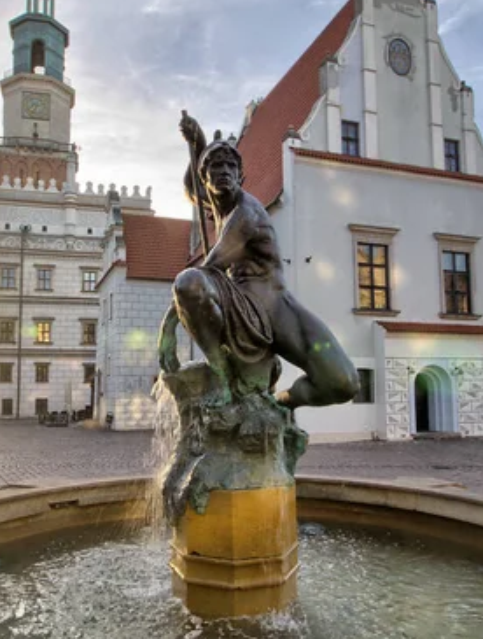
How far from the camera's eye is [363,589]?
3.86 metres

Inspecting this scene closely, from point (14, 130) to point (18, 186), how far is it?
6399 millimetres

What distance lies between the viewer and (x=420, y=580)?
4.06m

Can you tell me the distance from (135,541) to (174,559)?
4.92 feet

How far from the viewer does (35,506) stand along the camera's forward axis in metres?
5.30

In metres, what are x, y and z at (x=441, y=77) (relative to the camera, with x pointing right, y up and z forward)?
(7.82, 9.41, 22.85)

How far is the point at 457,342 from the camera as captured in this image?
19.8 meters

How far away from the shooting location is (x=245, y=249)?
13.7 ft

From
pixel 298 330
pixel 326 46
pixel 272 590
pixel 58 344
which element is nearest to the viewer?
pixel 272 590

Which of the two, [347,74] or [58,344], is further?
[58,344]

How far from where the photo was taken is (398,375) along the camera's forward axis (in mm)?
18894

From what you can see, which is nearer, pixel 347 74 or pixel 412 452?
pixel 412 452

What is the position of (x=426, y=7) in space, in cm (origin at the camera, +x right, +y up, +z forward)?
(714, 1206, 2283)

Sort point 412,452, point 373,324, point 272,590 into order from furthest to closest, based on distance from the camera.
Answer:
point 373,324 > point 412,452 > point 272,590

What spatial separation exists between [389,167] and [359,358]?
6.89 metres

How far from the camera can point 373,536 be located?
5.32 metres

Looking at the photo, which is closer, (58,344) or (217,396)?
(217,396)

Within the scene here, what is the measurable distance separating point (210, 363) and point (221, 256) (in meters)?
0.78

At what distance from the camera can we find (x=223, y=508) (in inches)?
138

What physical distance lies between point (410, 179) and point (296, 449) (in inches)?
735

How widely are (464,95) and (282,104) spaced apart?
7208 millimetres

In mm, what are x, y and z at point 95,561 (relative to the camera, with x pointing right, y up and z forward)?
(-1226, -2028, 4492)

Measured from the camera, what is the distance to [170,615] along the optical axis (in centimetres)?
337
